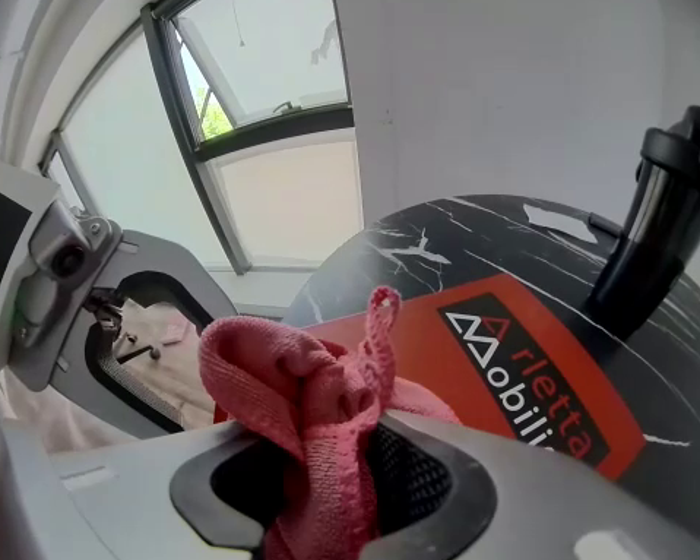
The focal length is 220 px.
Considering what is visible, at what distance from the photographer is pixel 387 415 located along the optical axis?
0.076m

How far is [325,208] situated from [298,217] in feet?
0.534

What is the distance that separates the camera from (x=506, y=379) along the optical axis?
10.7cm

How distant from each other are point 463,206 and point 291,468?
0.448 metres

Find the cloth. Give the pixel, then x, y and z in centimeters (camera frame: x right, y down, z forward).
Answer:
(301, 401), at (-1.8, 4.6, 7.5)

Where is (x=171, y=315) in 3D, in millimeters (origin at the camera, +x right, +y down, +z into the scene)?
(-1261, 226, 1270)

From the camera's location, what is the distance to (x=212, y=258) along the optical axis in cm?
144.1

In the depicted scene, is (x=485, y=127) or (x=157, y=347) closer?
(x=485, y=127)

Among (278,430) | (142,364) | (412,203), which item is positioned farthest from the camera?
(142,364)

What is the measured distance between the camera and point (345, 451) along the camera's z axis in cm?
6.3

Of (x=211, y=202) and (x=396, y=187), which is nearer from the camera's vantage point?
(x=396, y=187)

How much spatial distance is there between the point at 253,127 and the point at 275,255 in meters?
0.740

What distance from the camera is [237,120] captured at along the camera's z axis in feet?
3.642

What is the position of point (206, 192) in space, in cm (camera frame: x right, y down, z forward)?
(-77.0, -49.8, 103.8)

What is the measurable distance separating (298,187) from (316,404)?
112.0 cm

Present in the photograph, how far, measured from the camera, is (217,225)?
1.165 metres

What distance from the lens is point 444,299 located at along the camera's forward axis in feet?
0.532

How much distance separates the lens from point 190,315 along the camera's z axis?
11.4cm

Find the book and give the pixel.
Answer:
(551, 372)
